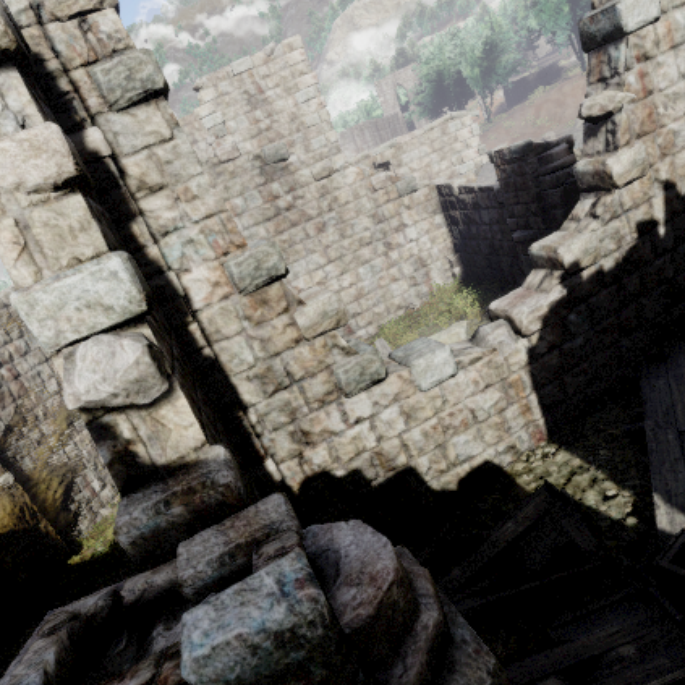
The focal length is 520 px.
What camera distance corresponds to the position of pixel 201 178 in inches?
245

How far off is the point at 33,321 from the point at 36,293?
0.18 meters

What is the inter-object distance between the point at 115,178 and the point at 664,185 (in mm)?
7980

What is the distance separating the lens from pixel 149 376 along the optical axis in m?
3.29

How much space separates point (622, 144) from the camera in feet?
26.1

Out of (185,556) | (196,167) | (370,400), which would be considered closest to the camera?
(185,556)

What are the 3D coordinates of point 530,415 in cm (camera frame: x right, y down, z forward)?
(299, 118, 830)

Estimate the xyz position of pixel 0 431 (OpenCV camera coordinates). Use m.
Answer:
(-8.04, 2.11, 11.88)

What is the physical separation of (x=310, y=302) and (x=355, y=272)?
32.7 ft

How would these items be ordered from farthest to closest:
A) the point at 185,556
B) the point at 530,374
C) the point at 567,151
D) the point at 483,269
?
the point at 483,269
the point at 567,151
the point at 530,374
the point at 185,556

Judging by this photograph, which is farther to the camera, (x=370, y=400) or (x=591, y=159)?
(x=591, y=159)

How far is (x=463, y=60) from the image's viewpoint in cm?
5347

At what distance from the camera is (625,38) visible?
7.72 m

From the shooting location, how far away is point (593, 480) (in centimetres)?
729

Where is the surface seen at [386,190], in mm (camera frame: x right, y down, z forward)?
(1345, -4737, 16599)

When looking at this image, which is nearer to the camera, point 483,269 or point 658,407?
point 658,407

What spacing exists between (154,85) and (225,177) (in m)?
9.43

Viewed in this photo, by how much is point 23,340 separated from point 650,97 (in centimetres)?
1428

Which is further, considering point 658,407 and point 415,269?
point 415,269

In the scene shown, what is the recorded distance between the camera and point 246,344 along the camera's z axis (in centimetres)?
669

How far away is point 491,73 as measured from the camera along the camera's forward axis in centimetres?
5480

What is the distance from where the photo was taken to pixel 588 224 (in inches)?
322

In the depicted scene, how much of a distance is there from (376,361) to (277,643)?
5.76m
